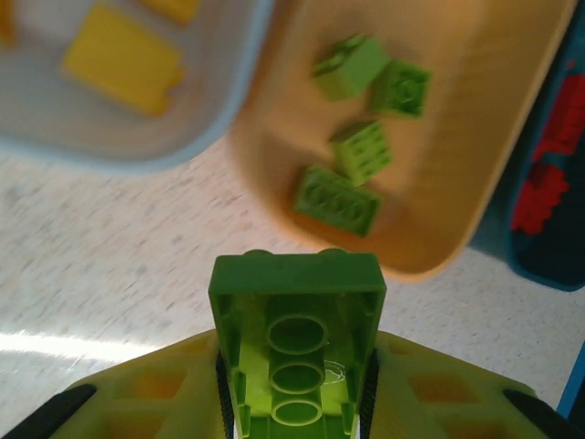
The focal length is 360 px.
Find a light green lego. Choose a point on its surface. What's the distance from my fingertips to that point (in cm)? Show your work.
Where the fingertips would meet: at (297, 349), depth ≈ 9.3 cm
Light green lego: at (360, 146), depth ≈ 22.5 cm
Ahead = object depth - fingertip depth = 22.5 - 9.3 = 13.2 cm
Right of the fingertips ≈ 4.2 cm
Down from the fingertips ≈ -8.0 cm
Distance = √(ahead² + right² + down²) = √(13.2² + 4.2² + (-8.0)²) = 16.0 cm
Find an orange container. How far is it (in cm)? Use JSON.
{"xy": [488, 50], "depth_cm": 25.9}
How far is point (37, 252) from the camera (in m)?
0.181
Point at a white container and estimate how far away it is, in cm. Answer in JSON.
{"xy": [53, 119], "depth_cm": 16.9}
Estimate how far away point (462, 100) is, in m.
0.264
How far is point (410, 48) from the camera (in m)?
0.252
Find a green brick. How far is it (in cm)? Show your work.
Position in the image: (327, 198)
Edges: (329, 222), (346, 179)
Size in the image = √((346 - 329)² + (222 - 179)²) = 46 px
Actual size ≈ 3.0 cm
Distance from the camera = focal length × actual size / size in the image = 360 × 3.0 / 46 = 23.5 cm
